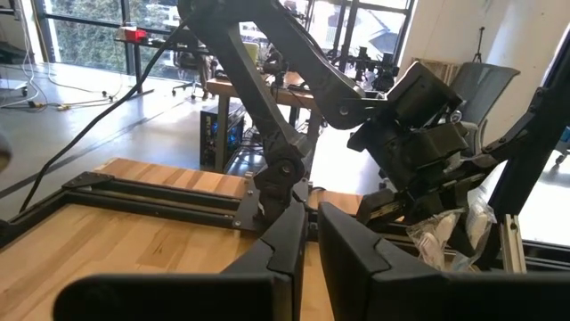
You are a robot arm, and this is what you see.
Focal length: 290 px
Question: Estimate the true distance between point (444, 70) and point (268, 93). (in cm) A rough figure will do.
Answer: Around 402 cm

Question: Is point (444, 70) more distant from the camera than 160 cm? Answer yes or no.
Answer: Yes

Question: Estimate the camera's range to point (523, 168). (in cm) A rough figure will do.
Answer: Around 41 cm

